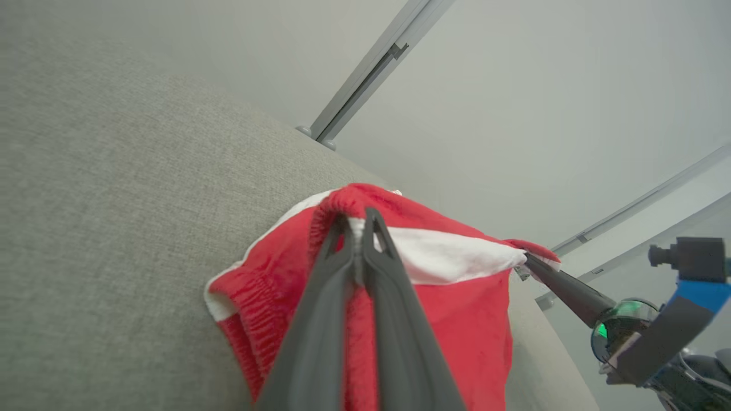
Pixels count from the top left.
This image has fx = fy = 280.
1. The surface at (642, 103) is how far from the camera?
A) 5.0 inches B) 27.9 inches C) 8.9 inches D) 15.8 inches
B
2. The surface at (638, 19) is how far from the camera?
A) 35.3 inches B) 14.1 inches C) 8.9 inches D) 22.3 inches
D
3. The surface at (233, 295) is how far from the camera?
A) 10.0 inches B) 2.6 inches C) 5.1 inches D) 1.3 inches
C
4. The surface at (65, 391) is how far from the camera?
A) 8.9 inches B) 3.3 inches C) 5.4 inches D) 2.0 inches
B
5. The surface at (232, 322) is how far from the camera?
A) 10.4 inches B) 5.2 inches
B
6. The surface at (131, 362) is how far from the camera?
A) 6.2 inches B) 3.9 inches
B
